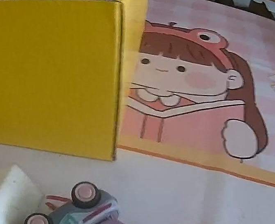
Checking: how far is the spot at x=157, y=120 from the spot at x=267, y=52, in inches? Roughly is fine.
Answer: Estimated: 8 in.
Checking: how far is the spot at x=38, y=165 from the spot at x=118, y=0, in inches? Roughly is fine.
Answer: Estimated: 5 in.
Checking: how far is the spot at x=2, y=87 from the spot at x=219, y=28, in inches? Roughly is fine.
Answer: Estimated: 12 in.
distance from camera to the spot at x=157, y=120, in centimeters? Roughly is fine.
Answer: The camera is 25 cm from the spot at x=157, y=120.
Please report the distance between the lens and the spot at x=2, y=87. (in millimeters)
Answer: Its depth is about 176 mm.
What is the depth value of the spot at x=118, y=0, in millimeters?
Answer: 140 mm from the camera.
